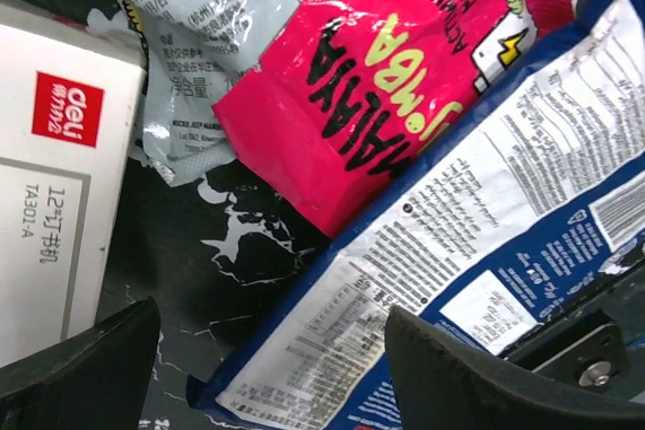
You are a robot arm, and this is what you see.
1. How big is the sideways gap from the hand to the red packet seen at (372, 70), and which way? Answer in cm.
Maybe 2.6cm to the right.
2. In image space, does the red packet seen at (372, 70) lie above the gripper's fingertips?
Yes.
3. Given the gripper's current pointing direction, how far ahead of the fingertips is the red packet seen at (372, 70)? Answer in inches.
Something like 1.1in.
